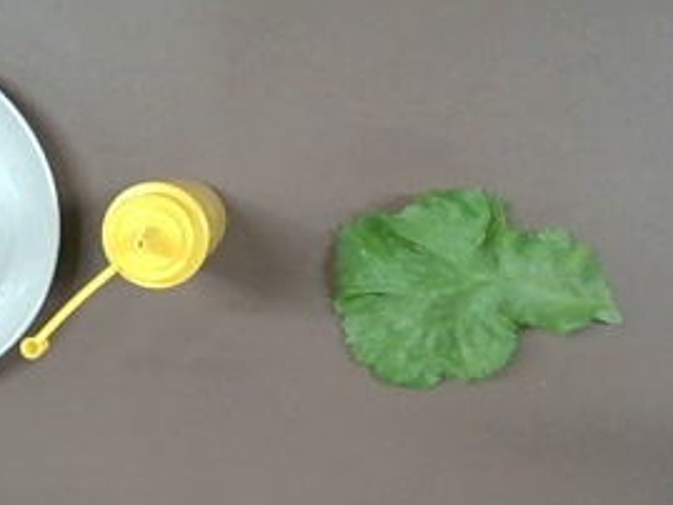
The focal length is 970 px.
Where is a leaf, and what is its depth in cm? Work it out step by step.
Location: (441, 286)
Edge pixels: (344, 324), (578, 243)
Size in pixels = √((578 - 344)² + (324 - 243)²) = 248 px
Real size ≈ 14.5 cm
Depth = focal length · real size / size in pixels = 970 · 14.5 / 248 = 56.7 cm
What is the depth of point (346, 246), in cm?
56.3
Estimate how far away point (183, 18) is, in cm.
55.0
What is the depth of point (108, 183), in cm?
56.6
